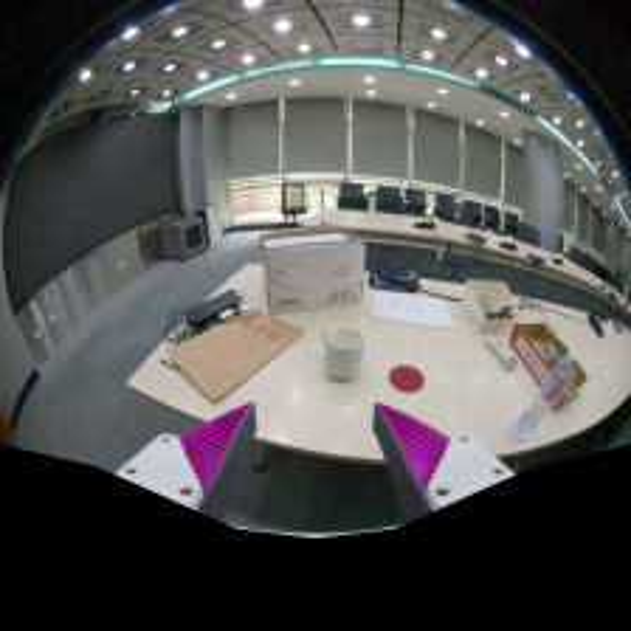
1. Find out if the white box at 314,271 is farther than 0.36 meters from the camera
yes
2. Does the camera see the pale table at 283,395 from a shorter distance than the brown board at 232,353?
yes
3. Is the surface at 195,133 farther from the camera than the white ceramic mug at 345,353?
yes
